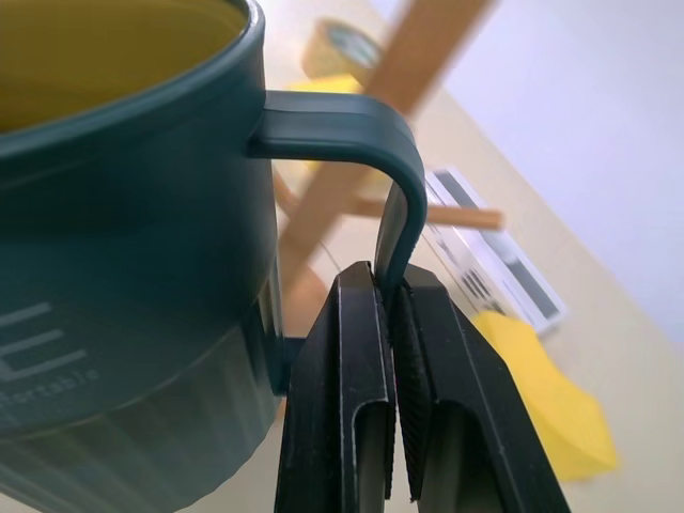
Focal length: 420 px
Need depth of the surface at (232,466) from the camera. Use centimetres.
11.3 cm
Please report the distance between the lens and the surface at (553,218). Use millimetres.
543 mm
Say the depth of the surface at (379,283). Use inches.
3.3 in
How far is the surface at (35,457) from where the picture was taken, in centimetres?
7.6 cm
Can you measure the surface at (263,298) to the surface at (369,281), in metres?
0.021 m
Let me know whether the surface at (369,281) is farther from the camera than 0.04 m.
yep
